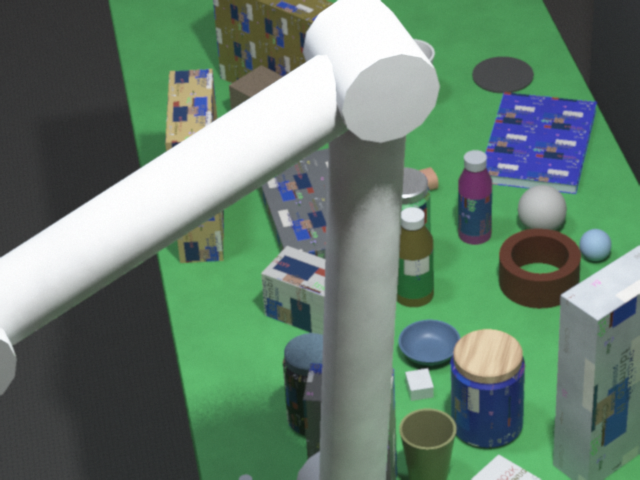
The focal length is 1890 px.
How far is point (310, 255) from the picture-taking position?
2.468 meters

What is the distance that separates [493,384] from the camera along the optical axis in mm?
2223

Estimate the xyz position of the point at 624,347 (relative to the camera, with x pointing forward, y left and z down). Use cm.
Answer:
(212.3, -34.1, 12.1)

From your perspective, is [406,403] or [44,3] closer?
[406,403]

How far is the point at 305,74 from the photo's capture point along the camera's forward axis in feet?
5.599

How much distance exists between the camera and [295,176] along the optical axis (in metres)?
2.676

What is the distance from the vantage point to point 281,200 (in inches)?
103.77

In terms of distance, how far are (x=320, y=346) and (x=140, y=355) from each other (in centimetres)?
132.6

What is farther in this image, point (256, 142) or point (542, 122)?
point (542, 122)

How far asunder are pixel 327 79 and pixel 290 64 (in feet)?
3.615

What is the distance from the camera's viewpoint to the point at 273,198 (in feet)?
8.661

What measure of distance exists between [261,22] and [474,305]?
1.897ft

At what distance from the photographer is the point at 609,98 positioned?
3316mm

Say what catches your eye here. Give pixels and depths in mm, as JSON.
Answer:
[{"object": "coaster", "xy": [502, 74], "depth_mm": 2886}]

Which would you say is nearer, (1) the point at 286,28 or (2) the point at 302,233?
(2) the point at 302,233

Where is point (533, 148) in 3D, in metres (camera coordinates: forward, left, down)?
(2.719, -0.307, -0.131)

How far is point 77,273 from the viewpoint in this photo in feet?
5.521

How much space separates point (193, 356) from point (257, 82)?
52.8 cm
